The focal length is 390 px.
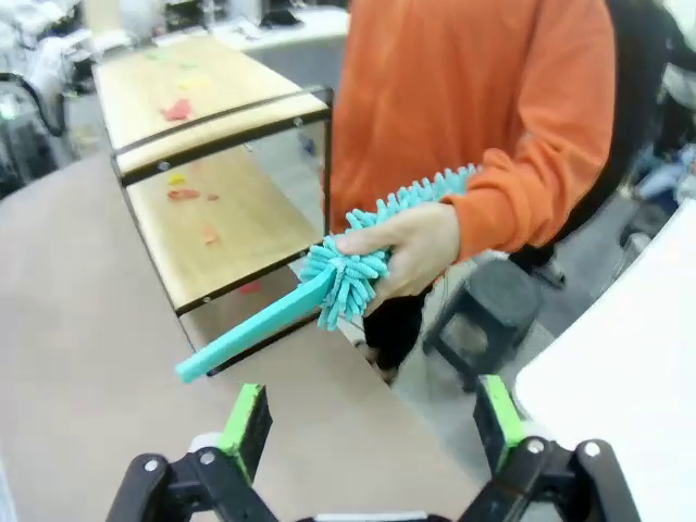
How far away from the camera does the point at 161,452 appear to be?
44.7 cm

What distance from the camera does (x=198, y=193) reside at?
1.781 ft

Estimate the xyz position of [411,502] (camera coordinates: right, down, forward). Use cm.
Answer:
(8.1, 29.0, 42.8)

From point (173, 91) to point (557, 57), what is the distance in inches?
18.31

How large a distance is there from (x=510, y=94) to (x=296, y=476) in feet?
1.931

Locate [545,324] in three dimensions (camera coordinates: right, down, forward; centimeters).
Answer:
(91.9, 24.8, 164.9)

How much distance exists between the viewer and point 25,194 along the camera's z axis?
795mm

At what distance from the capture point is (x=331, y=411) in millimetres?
507

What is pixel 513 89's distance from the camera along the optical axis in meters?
0.477

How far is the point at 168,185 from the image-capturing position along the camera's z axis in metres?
0.553

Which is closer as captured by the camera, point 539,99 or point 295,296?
point 295,296

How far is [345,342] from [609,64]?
54.6 centimetres

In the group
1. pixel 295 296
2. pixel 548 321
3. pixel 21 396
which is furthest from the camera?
pixel 548 321

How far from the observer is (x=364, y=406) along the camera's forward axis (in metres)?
0.513

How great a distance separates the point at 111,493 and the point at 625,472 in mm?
752

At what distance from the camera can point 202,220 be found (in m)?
0.505

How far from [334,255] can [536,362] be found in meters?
0.421

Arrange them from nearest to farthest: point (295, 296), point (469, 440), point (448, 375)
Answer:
point (295, 296)
point (469, 440)
point (448, 375)

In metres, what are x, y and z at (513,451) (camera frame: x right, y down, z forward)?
(0.046, 0.049, 0.093)

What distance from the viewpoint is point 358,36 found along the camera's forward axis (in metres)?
0.566

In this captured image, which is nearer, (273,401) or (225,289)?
(225,289)

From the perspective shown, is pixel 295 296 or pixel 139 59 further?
pixel 139 59

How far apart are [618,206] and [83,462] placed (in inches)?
121.40
